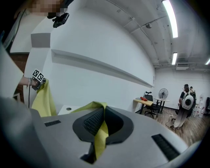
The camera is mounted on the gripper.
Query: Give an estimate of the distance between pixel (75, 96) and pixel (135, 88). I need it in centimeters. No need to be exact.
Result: ~184 cm
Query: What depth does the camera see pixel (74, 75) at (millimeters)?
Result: ~719 mm
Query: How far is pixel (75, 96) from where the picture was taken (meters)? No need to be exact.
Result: ~0.74 m
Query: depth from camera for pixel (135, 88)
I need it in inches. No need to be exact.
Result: ~64 in
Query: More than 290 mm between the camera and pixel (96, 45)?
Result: Yes
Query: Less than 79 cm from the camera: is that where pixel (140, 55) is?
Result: No
